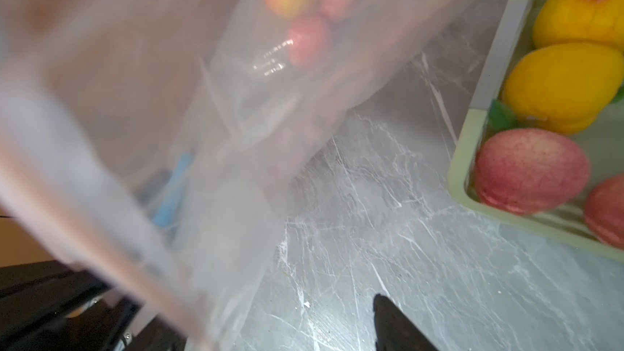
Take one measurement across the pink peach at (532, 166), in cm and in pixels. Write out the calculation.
Physical size ≈ 5.7 cm
Opposite edges: (532, 128), (532, 213)
Size in the image = 213 − 128 = 85 px
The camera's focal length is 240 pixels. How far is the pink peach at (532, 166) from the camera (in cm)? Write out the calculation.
Distance = focal length × physical size ÷ size in the image = 240 × 5.7 ÷ 85 = 16.1 cm
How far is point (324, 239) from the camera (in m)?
0.298
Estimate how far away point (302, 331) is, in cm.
28.9
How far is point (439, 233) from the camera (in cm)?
23.8
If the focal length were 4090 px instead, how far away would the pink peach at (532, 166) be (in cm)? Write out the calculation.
Distance = focal length × physical size ÷ size in the image = 4090 × 5.7 ÷ 85 = 274.3 cm
